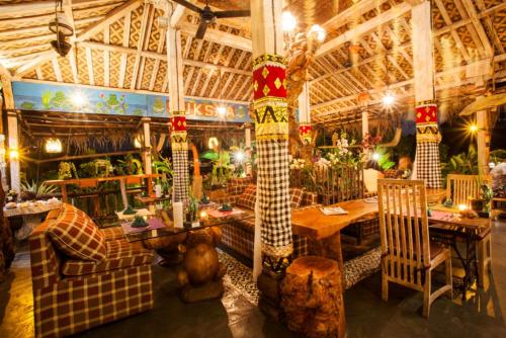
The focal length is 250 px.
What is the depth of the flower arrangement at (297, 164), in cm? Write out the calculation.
Endpoints: (289, 163), (304, 163)
Actual size ≈ 30.3 cm
Size in the image = 304 - 289 = 15 px
Distance = focal length * actual size / size in the image = 250 * 30.3 / 15 = 505.0 cm
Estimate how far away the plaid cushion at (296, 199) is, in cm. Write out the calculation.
Endpoints: (296, 187), (297, 208)
Actual size ≈ 36.3 cm
Size in the image = sqrt((297 - 296)^2 + (208 - 187)^2) = 21 px
Distance = focal length * actual size / size in the image = 250 * 36.3 / 21 = 432.1 cm
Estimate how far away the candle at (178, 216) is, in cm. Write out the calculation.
Endpoints: (177, 201), (178, 228)
Actual size ≈ 32.7 cm
Size in the image = sqrt((178 - 177)^2 + (228 - 201)^2) = 27 px
Distance = focal length * actual size / size in the image = 250 * 32.7 / 27 = 302.8 cm
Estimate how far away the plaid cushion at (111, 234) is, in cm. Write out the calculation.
Endpoints: (103, 234), (123, 231)
Actual size ≈ 30.8 cm
Size in the image = sqrt((123 - 103)^2 + (234 - 231)^2) = 20 px
Distance = focal length * actual size / size in the image = 250 * 30.8 / 20 = 385.0 cm
